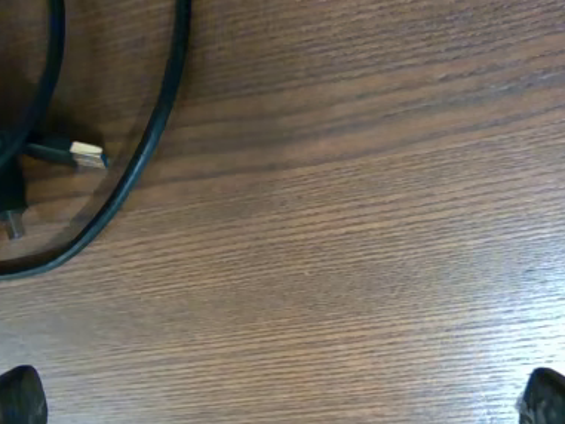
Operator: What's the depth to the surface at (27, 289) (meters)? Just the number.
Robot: 0.208
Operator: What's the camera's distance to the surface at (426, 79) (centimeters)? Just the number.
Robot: 17.3
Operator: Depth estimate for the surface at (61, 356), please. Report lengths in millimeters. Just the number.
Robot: 212
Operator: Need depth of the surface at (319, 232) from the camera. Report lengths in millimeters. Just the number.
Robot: 187
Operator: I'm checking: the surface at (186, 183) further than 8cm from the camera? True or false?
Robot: True
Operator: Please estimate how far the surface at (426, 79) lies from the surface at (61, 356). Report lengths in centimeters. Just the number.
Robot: 19.1
